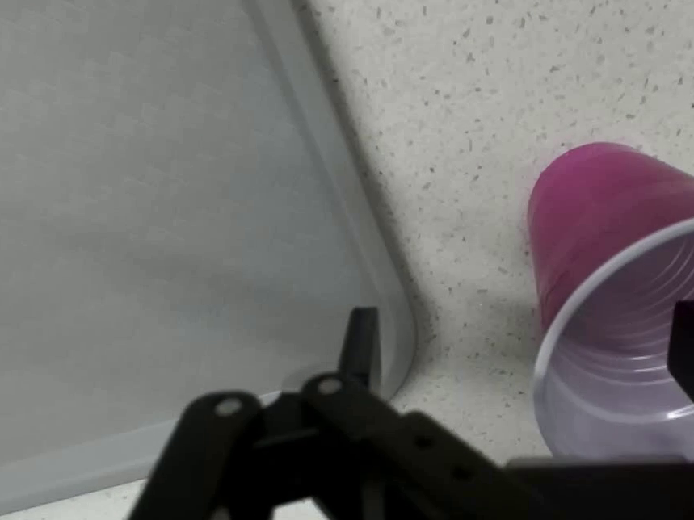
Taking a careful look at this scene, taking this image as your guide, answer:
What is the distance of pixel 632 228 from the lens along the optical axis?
131 millimetres

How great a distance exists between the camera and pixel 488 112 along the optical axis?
0.752ft

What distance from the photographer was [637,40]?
0.691 ft

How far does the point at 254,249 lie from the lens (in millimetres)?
265

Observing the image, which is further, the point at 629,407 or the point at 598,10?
the point at 598,10

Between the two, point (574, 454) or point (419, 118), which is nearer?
point (574, 454)

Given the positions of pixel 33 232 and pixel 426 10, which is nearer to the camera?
pixel 426 10

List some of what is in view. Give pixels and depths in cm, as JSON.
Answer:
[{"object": "grey tray", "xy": [136, 182], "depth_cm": 25.6}, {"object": "magenta-purple cup", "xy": [604, 202], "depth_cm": 15.8}]

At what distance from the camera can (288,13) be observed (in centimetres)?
20.5

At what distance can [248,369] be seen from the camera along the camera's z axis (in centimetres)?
29.6

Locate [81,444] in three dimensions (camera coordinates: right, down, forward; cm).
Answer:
(-13.8, 9.7, 32.9)

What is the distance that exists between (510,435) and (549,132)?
16.3cm

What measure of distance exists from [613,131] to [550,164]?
28mm

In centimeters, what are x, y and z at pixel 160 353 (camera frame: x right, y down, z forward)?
(-8.9, 4.5, 29.6)

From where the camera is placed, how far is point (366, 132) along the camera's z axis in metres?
0.239

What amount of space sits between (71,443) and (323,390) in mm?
267

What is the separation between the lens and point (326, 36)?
0.223m

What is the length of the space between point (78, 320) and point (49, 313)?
0.043ft
